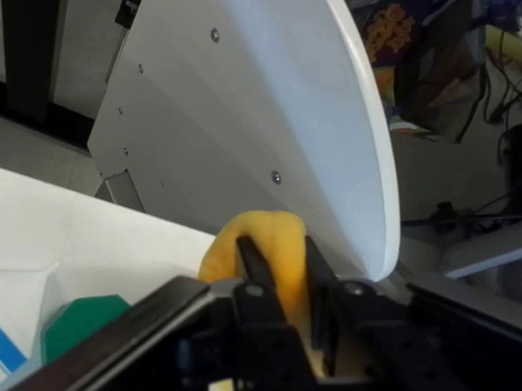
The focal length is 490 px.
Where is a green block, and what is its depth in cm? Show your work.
Pixel: (88, 313)
Opposite edges: (41, 345), (113, 295)
Apparent size = sqrt((113 - 41)^2 + (345 - 295)^2) = 88 px
Physical size: about 3.2 cm
Distance from the camera = focal length * physical size / apparent size = 490 * 3.2 / 88 = 17.8 cm
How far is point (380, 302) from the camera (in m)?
0.125
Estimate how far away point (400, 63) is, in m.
1.122
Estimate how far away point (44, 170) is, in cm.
103.5
